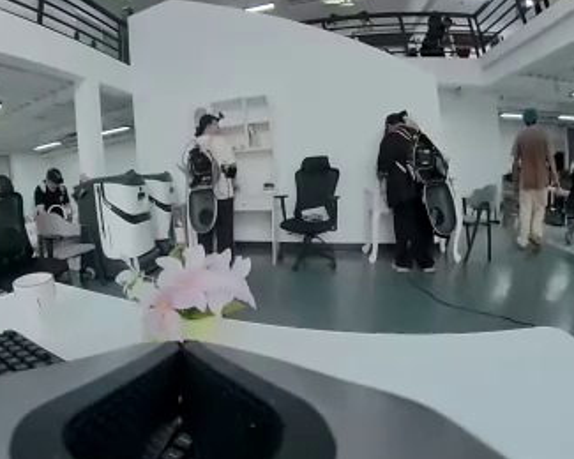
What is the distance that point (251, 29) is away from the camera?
8.535 ft

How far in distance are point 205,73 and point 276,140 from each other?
1.157m

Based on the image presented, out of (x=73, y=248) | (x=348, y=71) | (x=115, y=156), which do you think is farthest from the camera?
(x=115, y=156)

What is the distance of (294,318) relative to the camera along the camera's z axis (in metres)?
1.755

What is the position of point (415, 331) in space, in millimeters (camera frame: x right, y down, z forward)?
(806, 602, 1645)

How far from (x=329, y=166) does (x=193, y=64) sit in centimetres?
196.1

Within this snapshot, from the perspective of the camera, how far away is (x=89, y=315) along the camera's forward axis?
386mm

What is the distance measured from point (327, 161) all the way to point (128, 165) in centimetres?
404.9

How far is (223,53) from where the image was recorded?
266.3 cm

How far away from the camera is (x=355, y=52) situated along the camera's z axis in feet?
8.679

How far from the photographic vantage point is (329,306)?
1.929m

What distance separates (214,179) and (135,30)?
2598mm

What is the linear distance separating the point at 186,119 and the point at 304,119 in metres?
1.354

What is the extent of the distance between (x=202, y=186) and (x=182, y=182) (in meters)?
0.953

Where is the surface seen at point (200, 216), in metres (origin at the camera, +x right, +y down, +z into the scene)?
(-0.739, -0.113, 2.235)

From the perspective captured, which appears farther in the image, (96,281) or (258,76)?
(258,76)

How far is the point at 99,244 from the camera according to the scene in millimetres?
1930

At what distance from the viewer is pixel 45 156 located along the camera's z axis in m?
4.311

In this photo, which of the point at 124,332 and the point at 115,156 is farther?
the point at 115,156

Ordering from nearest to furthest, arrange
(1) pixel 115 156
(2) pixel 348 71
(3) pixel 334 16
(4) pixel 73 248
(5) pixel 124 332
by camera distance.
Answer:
(5) pixel 124 332 < (4) pixel 73 248 < (2) pixel 348 71 < (3) pixel 334 16 < (1) pixel 115 156

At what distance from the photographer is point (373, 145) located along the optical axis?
9.298 feet

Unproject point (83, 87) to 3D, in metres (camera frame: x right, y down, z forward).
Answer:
(-2.077, -1.587, 2.058)

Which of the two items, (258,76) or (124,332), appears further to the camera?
(258,76)
